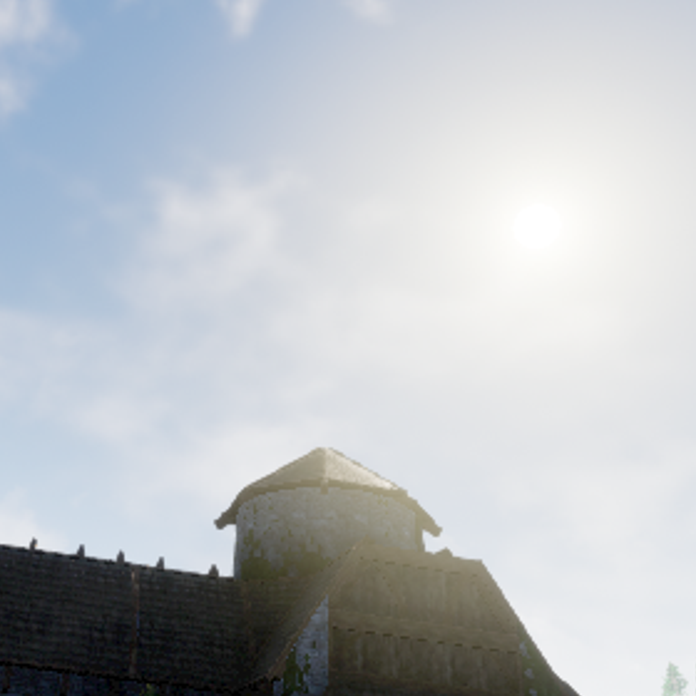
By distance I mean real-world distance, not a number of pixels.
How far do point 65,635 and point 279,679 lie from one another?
535cm

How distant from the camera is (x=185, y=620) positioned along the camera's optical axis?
63.6 ft

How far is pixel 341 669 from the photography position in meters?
16.8

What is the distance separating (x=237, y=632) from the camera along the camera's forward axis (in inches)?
775

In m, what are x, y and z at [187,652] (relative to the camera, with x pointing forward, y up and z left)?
(18.50, -7.46, 3.92)

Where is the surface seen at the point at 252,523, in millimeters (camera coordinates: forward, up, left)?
(22979, -5227, 2900)

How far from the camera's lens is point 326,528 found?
22026 millimetres

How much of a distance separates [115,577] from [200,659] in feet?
10.6

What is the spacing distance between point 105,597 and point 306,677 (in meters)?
5.93

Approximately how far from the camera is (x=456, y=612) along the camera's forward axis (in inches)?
730

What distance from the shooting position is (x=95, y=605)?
61.5ft

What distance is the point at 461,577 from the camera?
1901 cm

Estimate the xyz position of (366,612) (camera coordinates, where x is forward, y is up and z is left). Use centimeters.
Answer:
(1770, -592, -29)

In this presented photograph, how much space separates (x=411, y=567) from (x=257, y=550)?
549 centimetres

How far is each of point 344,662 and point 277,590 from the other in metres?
4.36

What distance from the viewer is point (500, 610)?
18966mm

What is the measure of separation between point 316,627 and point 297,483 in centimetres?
602

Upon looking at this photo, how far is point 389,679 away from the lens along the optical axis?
17.0 m
